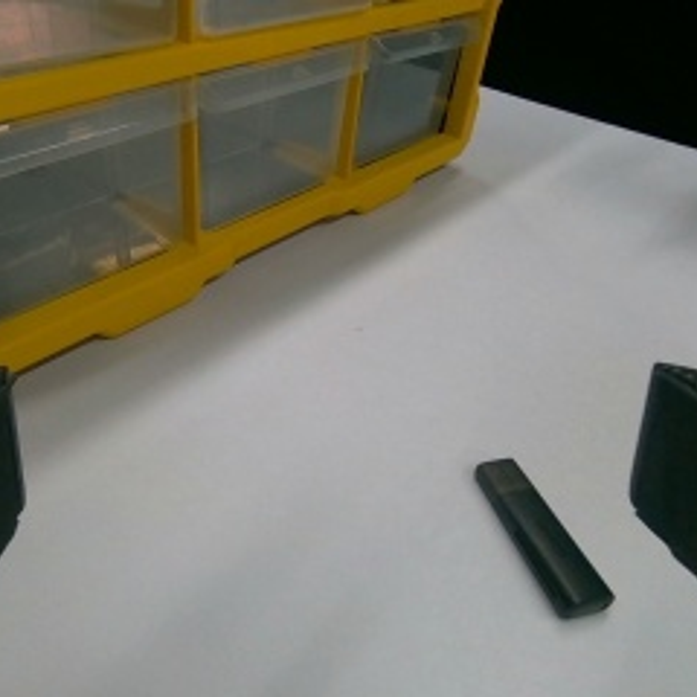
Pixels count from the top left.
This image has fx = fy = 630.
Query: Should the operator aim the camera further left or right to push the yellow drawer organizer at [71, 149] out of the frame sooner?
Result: right
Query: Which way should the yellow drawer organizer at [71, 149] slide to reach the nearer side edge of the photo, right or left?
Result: left
